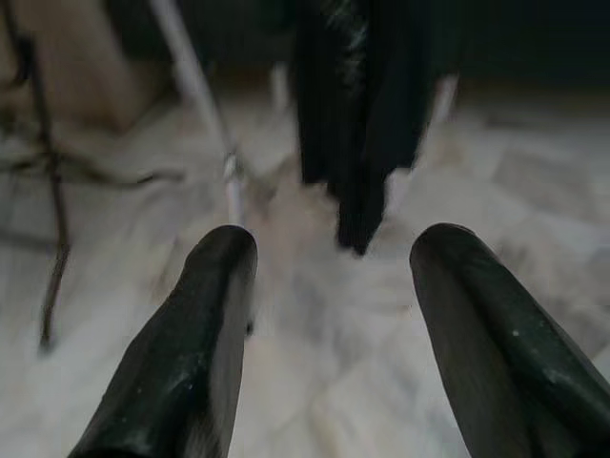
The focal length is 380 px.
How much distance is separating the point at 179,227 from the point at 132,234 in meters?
0.129

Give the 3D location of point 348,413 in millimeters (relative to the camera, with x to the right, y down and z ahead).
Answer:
(81, 338, 713)

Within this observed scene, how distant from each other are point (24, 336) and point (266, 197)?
2.189 ft

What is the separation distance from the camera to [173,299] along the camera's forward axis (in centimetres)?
7.3

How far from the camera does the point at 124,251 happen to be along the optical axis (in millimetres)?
982

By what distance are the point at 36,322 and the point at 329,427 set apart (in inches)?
27.89

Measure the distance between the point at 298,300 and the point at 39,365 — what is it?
0.581 m

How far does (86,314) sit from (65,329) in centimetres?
5.1

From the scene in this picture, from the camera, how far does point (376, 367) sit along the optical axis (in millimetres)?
766

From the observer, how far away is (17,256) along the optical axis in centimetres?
99.9

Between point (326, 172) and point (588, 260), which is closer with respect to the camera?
point (326, 172)

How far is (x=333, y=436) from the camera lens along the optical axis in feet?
2.259

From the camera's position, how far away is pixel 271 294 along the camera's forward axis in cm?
88.6

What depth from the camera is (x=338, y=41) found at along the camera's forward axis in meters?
0.466

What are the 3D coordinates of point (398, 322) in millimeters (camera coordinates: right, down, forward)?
(203, 192, 826)

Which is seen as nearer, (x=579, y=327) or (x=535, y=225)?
(x=579, y=327)

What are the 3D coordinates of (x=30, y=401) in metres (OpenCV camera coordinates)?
(-0.574, 0.348, 0.787)

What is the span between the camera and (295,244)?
96.9 cm

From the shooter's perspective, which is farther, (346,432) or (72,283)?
(72,283)

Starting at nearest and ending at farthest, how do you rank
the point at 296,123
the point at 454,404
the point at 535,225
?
the point at 454,404 → the point at 296,123 → the point at 535,225

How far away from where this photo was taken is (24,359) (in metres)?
0.830

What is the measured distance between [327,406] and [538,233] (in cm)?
67.3

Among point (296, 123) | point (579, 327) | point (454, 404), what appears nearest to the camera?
point (454, 404)
